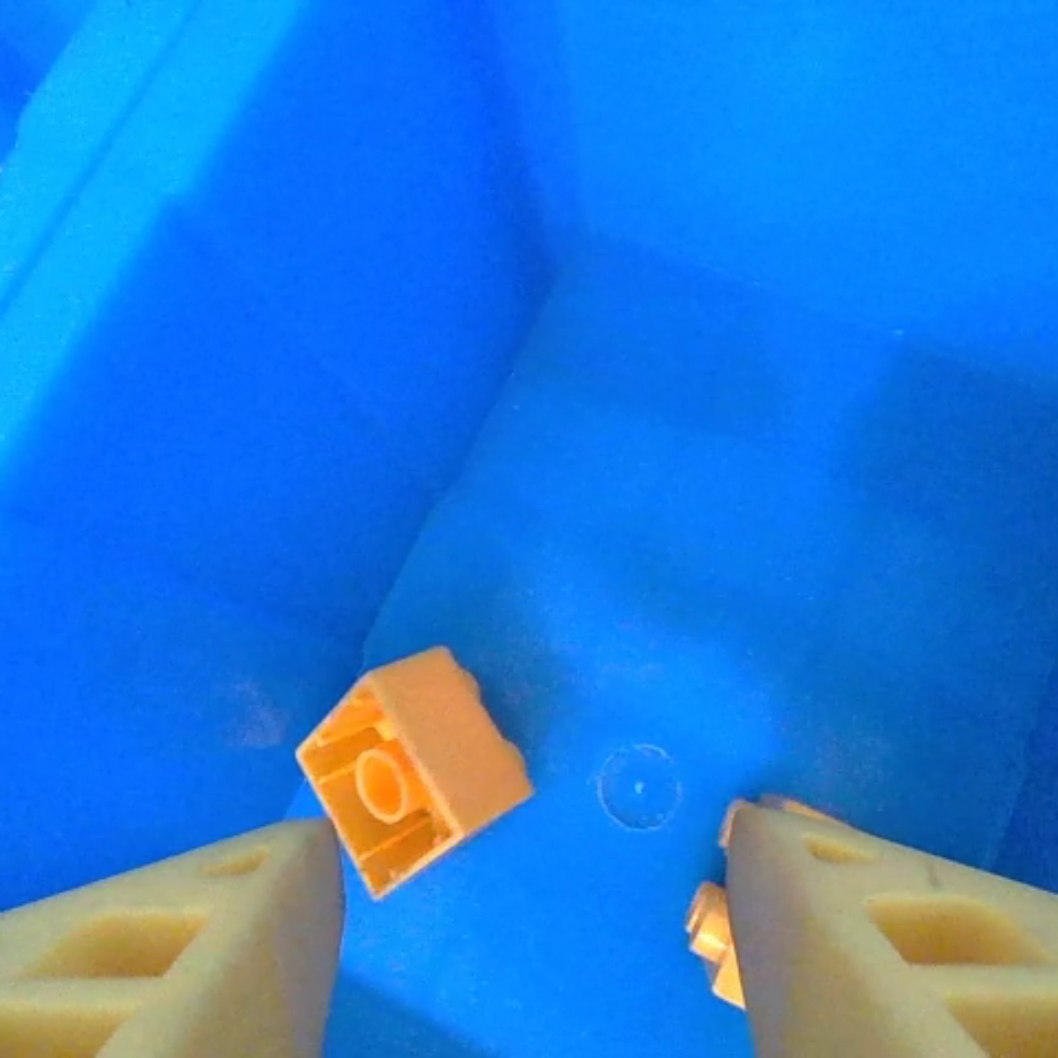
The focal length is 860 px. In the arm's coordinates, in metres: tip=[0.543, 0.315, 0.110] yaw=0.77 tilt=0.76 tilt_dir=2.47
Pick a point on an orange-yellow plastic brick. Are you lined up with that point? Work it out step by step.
Orange-yellow plastic brick: at (408, 765)
Spot straight below the gripper: (586, 832)
Gap right in the picture ≈ -0.028 m
Gap up in the picture ≈ 0.012 m
Picture right, in the arm's axes = (cos(yaw), sin(yaw)) = (cos(0.77), sin(0.77)) = (0.718, 0.696)
Picture up, in the arm's axes = (-sin(yaw), cos(yaw)) = (-0.696, 0.718)
Move = gap right * picture right + gap up * picture up = -0.028 * (0.718, 0.696) + 0.012 * (-0.696, 0.718) = (-0.028, -0.011) m
New position = tip + move = (0.543, 0.315) + (-0.028, -0.011) = (0.515, 0.304) m
Distance to move = sqrt((-0.028)^2 + (-0.011)^2) = 0.030 m
Lined up (within 0.02 m)? 0.030 >= 0.02, so no
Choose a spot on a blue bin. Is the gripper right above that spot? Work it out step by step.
Blue bin: at (737, 369)
Spot straight below the gripper: (586, 832)
Gap right in the picture ≈ 0.036 m
Gap up in the picture ≈ 0.095 m
Picture right, in the arm's axes = (cos(yaw), sin(yaw)) = (cos(0.77), sin(0.77)) = (0.718, 0.696)
Picture up, in the arm's axes = (-sin(yaw), cos(yaw)) = (-0.696, 0.718)
Move = gap right * picture right + gap up * picture up = 0.036 * (0.718, 0.696) + 0.095 * (-0.696, 0.718) = (-0.040, 0.093) m
New position = tip + move = (0.543, 0.315) + (-0.040, 0.093) = (0.503, 0.408) m
Distance to move = sqrt((-0.040)^2 + 0.093^2) = 0.101 m
Lined up (within 0.02 m)? 0.101 >= 0.02, so no
